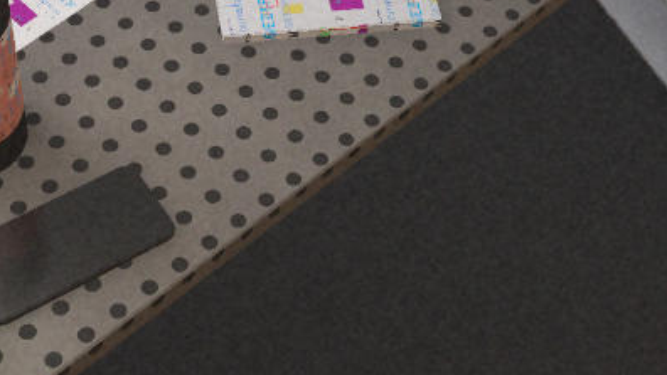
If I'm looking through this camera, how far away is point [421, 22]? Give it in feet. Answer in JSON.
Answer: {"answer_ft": 4.1}
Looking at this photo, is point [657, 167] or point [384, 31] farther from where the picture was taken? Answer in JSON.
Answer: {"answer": "point [657, 167]"}
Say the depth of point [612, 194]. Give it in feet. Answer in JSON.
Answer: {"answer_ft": 7.3}
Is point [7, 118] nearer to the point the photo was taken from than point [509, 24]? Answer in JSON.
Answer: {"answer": true}
